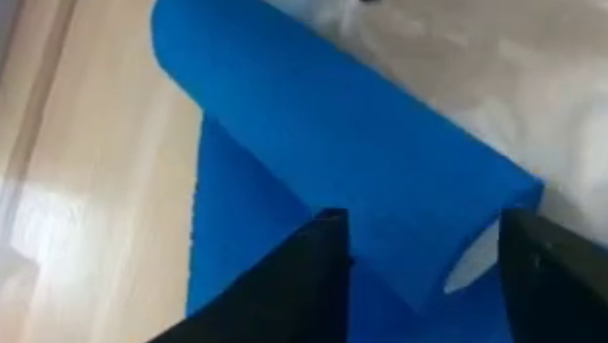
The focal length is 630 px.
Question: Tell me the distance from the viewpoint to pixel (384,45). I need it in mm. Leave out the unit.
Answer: 170

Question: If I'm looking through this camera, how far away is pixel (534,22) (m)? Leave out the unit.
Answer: 0.147

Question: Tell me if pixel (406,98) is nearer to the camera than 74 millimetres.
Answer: Nope

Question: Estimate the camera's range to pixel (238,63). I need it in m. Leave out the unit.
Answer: 0.150

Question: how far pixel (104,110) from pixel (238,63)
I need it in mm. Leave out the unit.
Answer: 108

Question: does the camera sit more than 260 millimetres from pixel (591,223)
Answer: Nope

